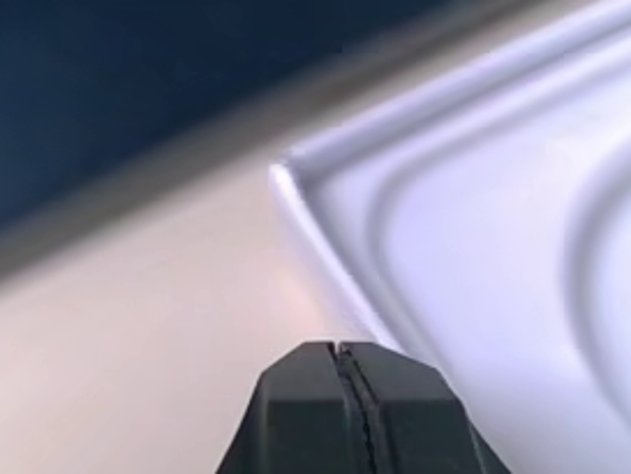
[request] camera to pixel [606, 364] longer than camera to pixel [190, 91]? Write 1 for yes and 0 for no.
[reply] 0
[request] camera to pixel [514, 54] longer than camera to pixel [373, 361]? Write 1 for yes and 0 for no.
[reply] 1
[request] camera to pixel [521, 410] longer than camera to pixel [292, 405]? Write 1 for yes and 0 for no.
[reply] 1
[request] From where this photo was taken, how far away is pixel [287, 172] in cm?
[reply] Roughly 12.8 cm from the viewpoint.
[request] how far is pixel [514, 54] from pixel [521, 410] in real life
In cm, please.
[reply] Somewhere around 5.5 cm.
